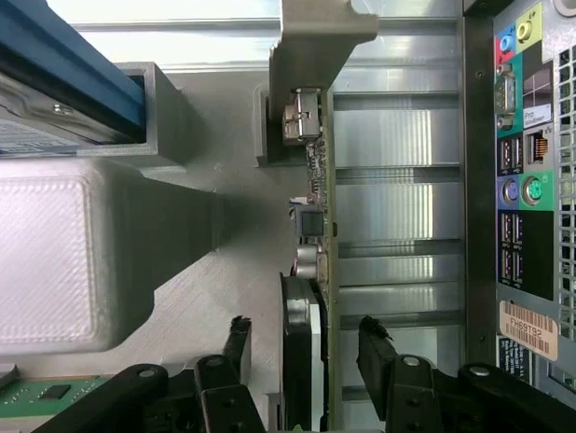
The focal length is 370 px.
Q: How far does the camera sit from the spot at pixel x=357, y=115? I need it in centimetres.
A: 19.6 cm
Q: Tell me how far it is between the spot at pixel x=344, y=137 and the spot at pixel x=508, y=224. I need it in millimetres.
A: 91 mm
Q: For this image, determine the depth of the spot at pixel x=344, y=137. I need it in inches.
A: 7.7 in
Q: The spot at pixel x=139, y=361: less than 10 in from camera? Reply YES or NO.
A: YES
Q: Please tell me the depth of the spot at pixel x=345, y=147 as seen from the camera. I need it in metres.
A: 0.197 m
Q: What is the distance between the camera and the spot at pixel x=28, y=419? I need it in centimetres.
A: 16.3 cm
